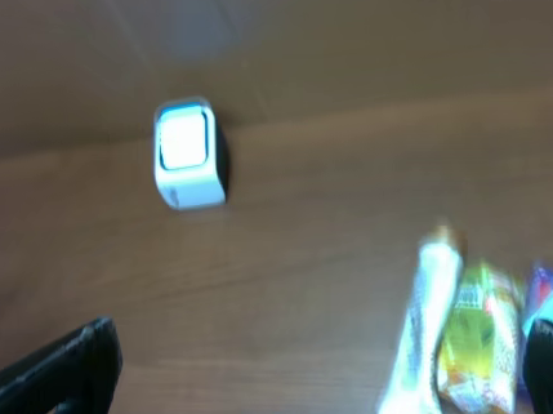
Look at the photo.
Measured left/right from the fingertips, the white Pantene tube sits eight centimetres to the right.
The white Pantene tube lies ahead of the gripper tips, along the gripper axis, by twenty centimetres.
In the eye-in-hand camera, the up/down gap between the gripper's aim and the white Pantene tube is twenty-six centimetres down.
